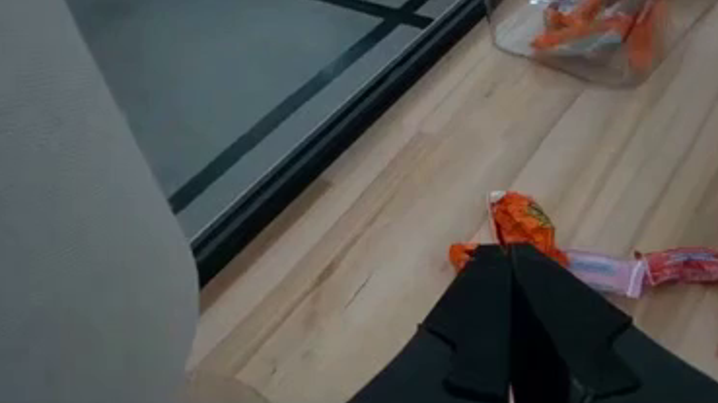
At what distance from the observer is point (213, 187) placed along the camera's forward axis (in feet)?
5.851

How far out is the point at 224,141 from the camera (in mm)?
1915

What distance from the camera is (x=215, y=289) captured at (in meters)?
0.429

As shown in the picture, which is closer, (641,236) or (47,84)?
(47,84)

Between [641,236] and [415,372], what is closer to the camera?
[415,372]

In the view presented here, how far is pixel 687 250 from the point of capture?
352 millimetres

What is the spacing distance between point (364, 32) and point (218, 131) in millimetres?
612

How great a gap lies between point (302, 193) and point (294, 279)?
7.7cm

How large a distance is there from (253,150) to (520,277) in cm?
180.5

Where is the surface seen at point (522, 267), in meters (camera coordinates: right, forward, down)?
(0.024, 0.092, 0.010)

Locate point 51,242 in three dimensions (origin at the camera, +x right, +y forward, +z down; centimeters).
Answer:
(-6.4, 14.1, 0.8)

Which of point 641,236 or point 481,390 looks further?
point 641,236

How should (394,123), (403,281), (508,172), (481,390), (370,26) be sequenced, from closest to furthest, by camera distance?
(481,390)
(403,281)
(508,172)
(394,123)
(370,26)

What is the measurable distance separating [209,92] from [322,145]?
172.5 centimetres

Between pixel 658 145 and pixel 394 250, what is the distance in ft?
0.662

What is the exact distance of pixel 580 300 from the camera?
0.079 metres

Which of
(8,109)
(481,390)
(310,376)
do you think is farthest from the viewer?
(310,376)

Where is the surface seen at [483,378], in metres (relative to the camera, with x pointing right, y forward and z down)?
(0.012, 0.063, 0.018)

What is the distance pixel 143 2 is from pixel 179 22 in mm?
293

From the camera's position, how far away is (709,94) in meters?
0.447

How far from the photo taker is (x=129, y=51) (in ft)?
7.853

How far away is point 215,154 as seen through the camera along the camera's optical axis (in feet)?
6.173

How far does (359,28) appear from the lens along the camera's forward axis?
7.177 feet
